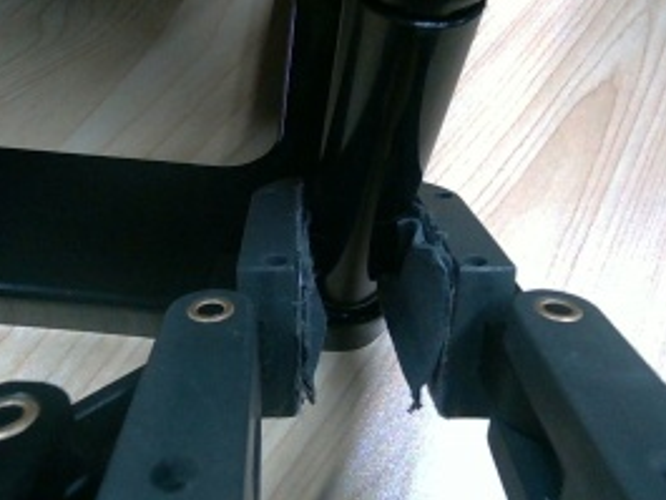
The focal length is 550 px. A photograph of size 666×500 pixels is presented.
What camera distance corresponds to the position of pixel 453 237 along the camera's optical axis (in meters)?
0.086

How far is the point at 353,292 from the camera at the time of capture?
10.1 cm

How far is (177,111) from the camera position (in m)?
0.152

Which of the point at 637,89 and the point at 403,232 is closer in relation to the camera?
the point at 403,232

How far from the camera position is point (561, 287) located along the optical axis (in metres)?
0.134

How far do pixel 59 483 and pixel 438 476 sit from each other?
0.074 meters

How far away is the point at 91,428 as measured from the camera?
0.203 feet

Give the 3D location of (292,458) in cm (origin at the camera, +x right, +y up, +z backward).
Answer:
(-0.8, -4.0, -10.5)

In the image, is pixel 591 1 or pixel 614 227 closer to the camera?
pixel 614 227

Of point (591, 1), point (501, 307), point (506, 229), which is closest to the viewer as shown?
point (501, 307)

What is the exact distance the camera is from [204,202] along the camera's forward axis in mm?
117

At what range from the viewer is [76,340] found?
11.3 centimetres

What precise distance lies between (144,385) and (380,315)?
5.5cm

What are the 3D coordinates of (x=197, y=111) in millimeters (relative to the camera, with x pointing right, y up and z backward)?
(-39, 39, -152)

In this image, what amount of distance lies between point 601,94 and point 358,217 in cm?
12.8

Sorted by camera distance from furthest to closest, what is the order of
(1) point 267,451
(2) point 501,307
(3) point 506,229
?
(3) point 506,229, (1) point 267,451, (2) point 501,307

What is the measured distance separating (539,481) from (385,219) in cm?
4.3

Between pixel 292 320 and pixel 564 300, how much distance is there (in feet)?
0.125

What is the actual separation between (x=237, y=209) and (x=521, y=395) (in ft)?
0.227

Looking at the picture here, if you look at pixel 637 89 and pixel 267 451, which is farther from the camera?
pixel 637 89

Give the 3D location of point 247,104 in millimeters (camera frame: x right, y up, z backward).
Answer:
(-25, 42, -156)

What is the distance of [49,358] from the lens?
0.110 meters

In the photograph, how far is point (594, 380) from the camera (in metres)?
0.062
